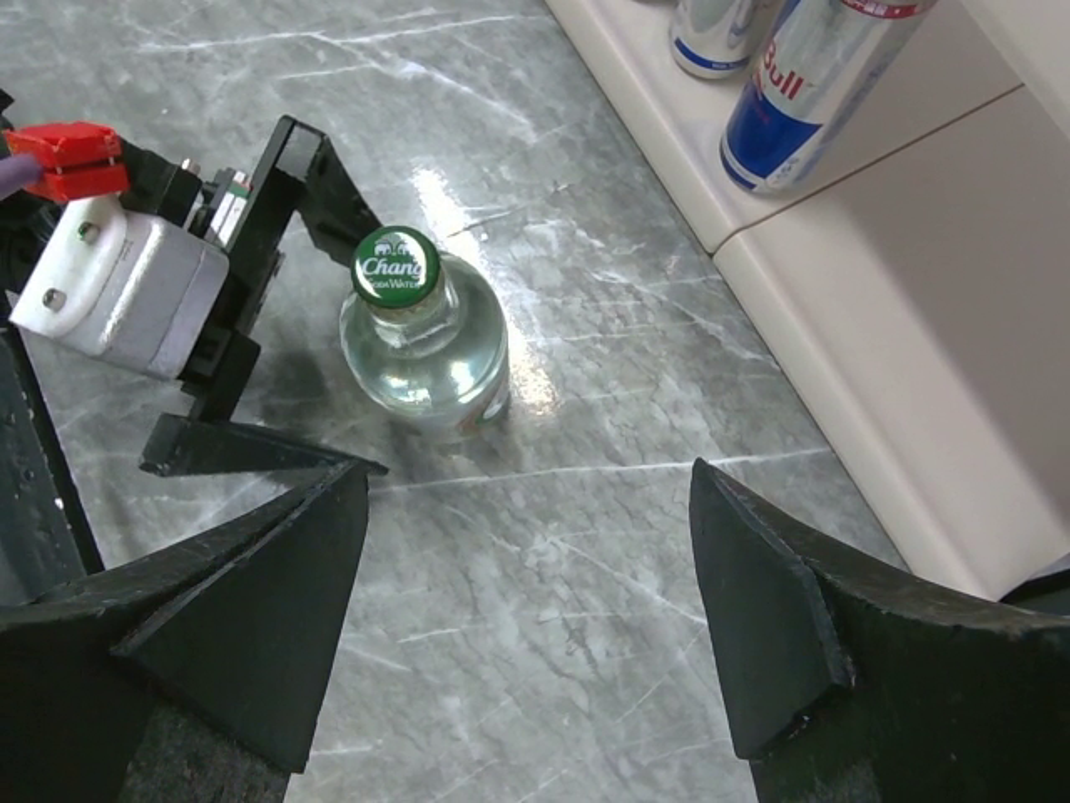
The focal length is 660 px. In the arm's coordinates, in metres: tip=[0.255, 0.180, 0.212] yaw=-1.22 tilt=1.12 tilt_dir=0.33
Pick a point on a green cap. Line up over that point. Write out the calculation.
Green cap: pixel (395, 263)
Where the gripper would land: (524, 525)
Gap right in the picture ≈ -0.040 m
Gap up in the picture ≈ 0.068 m
Picture right, in the arm's axes = (cos(yaw), sin(yaw)) = (cos(-1.22), sin(-1.22)) = (0.344, -0.939)
Picture up, in the arm's axes = (-sin(yaw), cos(yaw)) = (0.939, 0.344)
Move = gap right * picture right + gap up * picture up = -0.040 * (0.344, -0.939) + 0.068 * (0.939, 0.344) = (0.050, 0.061) m
Goal = tip + move = (0.255, 0.180) + (0.050, 0.061) = (0.305, 0.241) m
Distance to move = sqrt(0.050^2 + 0.061^2) = 0.079 m
Lined up to begin with (within 0.02 m)? 0.079 >= 0.02, so no
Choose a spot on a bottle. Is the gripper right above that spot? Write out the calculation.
Bottle: pixel (425, 335)
Where the gripper would land: (524, 525)
Gap right in the picture ≈ -0.034 m
Gap up in the picture ≈ 0.055 m
Picture right, in the arm's axes = (cos(yaw), sin(yaw)) = (cos(-1.22), sin(-1.22)) = (0.344, -0.939)
Picture up, in the arm's axes = (-sin(yaw), cos(yaw)) = (0.939, 0.344)
Move = gap right * picture right + gap up * picture up = -0.034 * (0.344, -0.939) + 0.055 * (0.939, 0.344) = (0.040, 0.051) m
Goal = tip + move = (0.255, 0.180) + (0.040, 0.051) = (0.295, 0.231) m
Distance to move = sqrt(0.040^2 + 0.051^2) = 0.065 m
Lined up (within 0.02 m)? 0.065 >= 0.02, so no
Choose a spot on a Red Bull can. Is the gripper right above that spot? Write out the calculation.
Red Bull can: pixel (830, 49)
Where the gripper would land: (524, 525)
Gap right in the picture ≈ 0.122 m
Gap up in the picture ≈ 0.184 m
Picture right, in the arm's axes = (cos(yaw), sin(yaw)) = (cos(-1.22), sin(-1.22)) = (0.344, -0.939)
Picture up, in the arm's axes = (-sin(yaw), cos(yaw)) = (0.939, 0.344)
Move = gap right * picture right + gap up * picture up = 0.122 * (0.344, -0.939) + 0.184 * (0.939, 0.344) = (0.215, -0.051) m
Goal = tip + move = (0.255, 0.180) + (0.215, -0.051) = (0.470, 0.129) m
Distance to move = sqrt(0.215^2 + (-0.051)^2) = 0.221 m
Lined up (within 0.02 m)? 0.221 >= 0.02, so no
